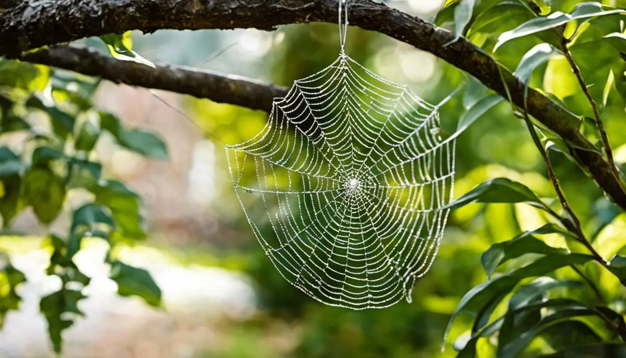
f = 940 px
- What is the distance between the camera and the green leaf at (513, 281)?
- about 908 millimetres
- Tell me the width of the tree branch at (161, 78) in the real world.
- about 26 millimetres
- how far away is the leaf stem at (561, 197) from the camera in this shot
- about 835 millimetres
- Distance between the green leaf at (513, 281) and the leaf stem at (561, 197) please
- about 114 millimetres
